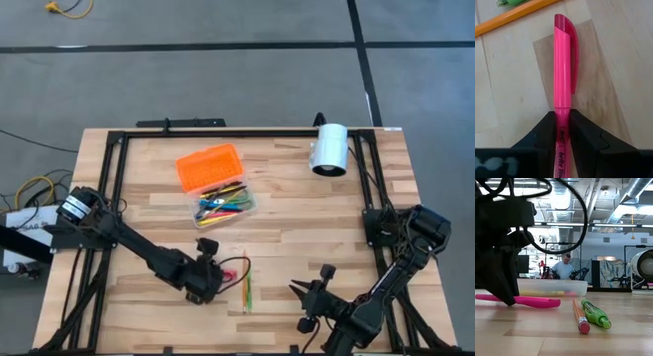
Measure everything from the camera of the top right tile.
- Which way is the pink highlighter seen at (x=563, y=64) from the fingertips, left or right, and how far?
- Left: 0.2 centimetres.
